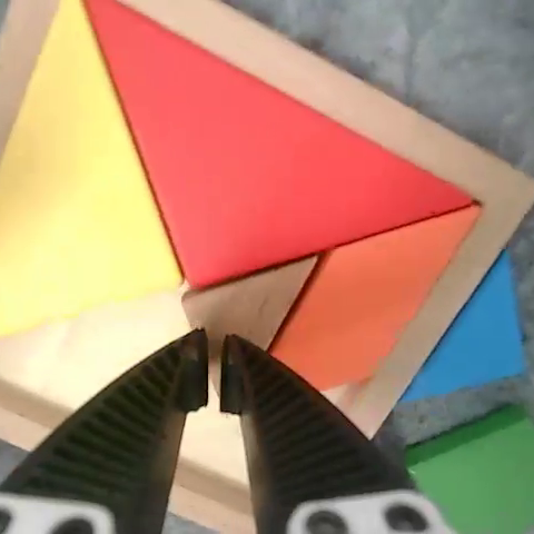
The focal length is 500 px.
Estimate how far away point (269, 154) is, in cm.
11.1
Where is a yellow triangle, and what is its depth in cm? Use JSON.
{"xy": [61, 233], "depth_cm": 11.8}
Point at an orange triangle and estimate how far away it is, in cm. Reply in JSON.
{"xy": [373, 300], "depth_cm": 12.1}
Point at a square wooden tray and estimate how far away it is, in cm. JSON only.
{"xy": [506, 190], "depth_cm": 11.4}
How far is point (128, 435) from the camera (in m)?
0.091
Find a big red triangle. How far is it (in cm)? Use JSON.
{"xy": [251, 167], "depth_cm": 11.2}
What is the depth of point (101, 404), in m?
0.096
